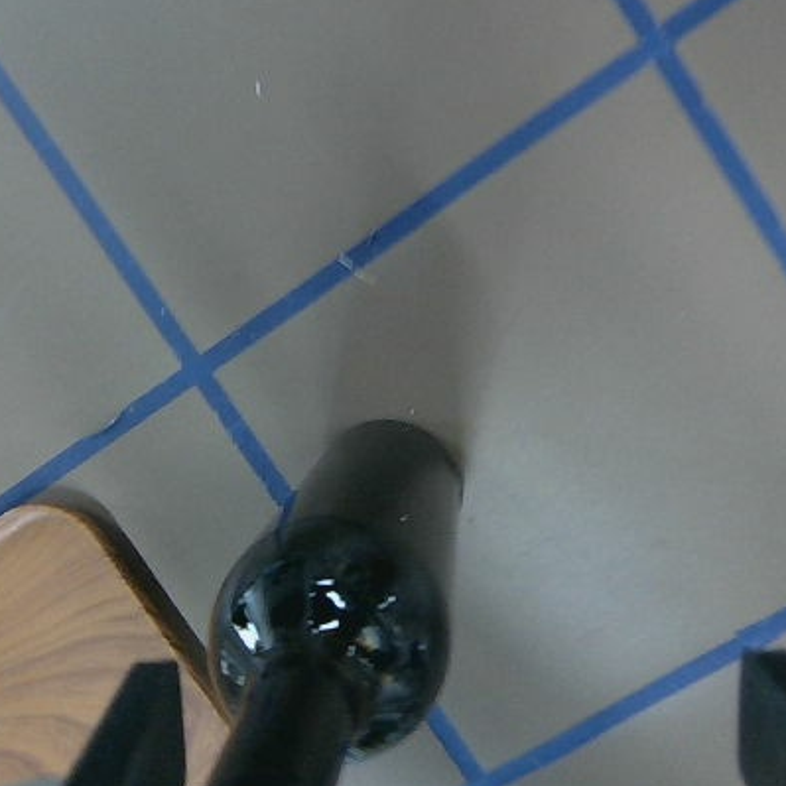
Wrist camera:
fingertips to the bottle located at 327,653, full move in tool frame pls 2.7 centimeters to the left, 3.4 centimeters down, 7.7 centimeters forward
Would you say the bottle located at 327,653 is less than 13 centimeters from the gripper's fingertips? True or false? true
